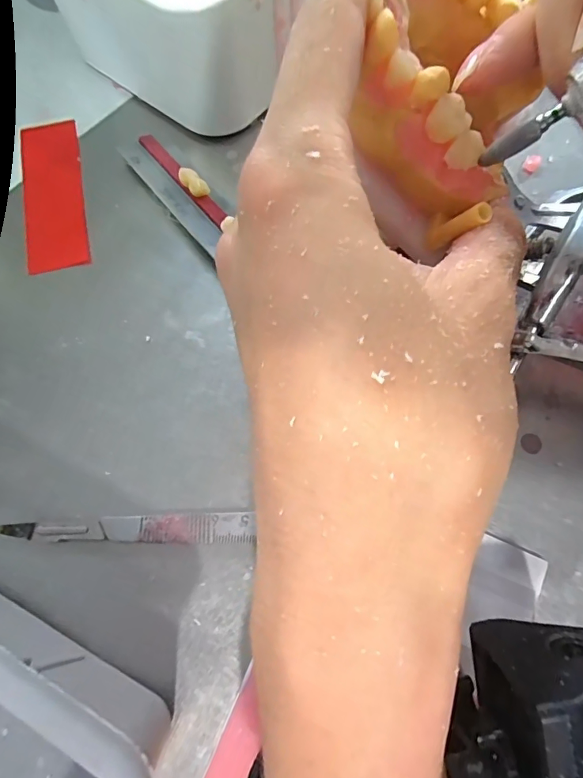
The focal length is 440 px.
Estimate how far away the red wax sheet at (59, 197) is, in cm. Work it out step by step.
Edge pixels: (44, 124), (60, 270)
True size ≈ 6.5 cm
Size in the image = √((60 - 44)² + (270 - 124)²) = 147 px
Depth = focal length × true size / size in the image = 440 × 6.5 / 147 = 19.5 cm
